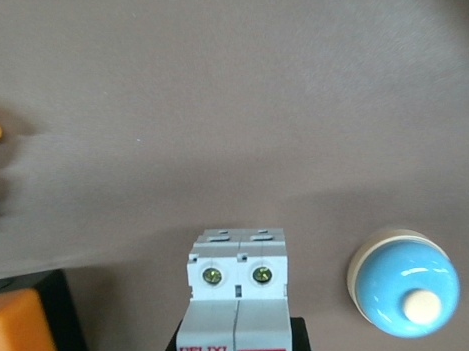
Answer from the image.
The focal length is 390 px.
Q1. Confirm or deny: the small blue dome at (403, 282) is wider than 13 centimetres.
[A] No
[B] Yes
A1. [A]

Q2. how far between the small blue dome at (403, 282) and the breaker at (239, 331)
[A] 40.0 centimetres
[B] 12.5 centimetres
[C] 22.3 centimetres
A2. [B]

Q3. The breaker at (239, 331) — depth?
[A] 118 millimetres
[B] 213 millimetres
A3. [A]

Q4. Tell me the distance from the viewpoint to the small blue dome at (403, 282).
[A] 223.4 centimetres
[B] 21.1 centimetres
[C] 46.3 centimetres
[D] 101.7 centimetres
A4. [B]

